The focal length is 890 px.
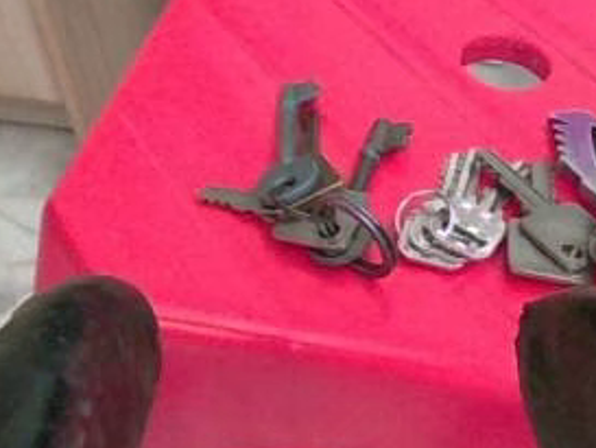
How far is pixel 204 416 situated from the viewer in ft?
0.883

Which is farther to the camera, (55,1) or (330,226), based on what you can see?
(55,1)

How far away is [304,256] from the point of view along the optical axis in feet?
0.837

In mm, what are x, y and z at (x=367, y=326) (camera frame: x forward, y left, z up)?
(238, -19, -28)

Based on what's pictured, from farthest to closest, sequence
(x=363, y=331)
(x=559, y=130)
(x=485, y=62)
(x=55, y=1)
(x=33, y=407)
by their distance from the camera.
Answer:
(x=55, y=1)
(x=485, y=62)
(x=559, y=130)
(x=363, y=331)
(x=33, y=407)

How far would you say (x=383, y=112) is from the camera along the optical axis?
0.294 meters

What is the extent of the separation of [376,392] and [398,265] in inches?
1.43

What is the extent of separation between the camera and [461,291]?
24.1 centimetres

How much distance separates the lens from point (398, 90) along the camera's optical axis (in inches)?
11.87

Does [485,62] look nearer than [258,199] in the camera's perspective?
No

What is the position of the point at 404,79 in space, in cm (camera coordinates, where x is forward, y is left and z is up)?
(30.6, -3.6, 4.8)

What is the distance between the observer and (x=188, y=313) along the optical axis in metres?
0.246

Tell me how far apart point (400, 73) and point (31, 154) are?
758mm

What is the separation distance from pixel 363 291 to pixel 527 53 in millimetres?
125

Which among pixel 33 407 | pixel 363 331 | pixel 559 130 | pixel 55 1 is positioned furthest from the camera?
pixel 55 1

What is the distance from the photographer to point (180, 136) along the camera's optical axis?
296 mm

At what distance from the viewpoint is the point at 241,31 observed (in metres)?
0.334

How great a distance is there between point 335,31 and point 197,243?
0.358 ft

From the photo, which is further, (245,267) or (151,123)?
(151,123)

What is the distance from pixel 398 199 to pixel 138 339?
7.10 inches

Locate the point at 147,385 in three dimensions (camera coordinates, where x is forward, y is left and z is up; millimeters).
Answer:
(95, 16, -17)

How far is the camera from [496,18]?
0.327m

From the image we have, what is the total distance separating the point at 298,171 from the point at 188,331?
0.185ft
